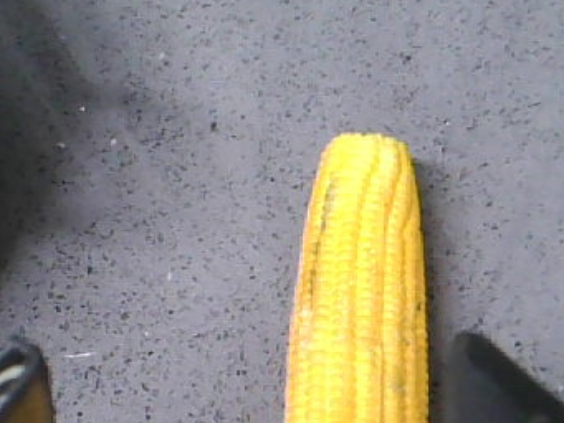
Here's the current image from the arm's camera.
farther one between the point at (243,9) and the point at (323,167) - the point at (243,9)
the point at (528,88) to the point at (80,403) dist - 24.3 cm
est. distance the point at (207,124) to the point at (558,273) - 16.8 cm
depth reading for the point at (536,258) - 34.4 cm
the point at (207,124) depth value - 38.2 cm
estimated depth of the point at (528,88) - 37.9 cm
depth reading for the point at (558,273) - 34.1 cm
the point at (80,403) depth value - 33.1 cm
